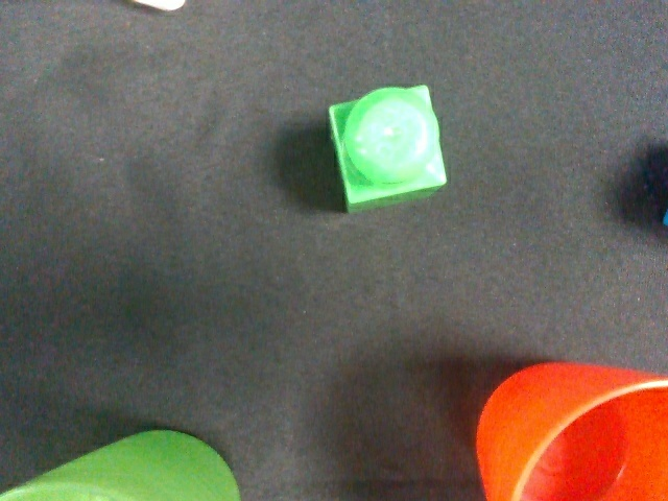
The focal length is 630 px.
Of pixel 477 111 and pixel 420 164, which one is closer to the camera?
pixel 420 164

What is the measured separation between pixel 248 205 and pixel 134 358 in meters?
0.070

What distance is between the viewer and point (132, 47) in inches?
9.16

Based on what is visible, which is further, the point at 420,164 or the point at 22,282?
the point at 22,282

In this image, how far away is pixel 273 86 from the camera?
23.2 cm

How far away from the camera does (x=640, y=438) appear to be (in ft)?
0.726

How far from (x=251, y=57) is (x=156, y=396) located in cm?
12.8

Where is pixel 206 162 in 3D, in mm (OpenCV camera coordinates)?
(-47, -33, 232)

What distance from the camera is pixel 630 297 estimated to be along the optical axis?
9.05 inches

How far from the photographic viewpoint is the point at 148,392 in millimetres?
233

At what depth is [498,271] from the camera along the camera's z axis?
231 millimetres

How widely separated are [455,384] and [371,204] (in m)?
0.075

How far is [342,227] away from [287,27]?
75 millimetres

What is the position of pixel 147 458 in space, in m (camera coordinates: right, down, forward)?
(-0.054, 0.060, 0.185)

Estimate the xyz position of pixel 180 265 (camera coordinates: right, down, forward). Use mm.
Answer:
(-57, 5, 233)

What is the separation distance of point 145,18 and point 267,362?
13.3cm

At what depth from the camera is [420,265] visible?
23.2cm

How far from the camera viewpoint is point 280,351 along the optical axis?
0.233 metres

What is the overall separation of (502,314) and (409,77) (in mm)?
92

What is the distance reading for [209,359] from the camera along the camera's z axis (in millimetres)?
233

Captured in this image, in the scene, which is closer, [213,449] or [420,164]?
[420,164]
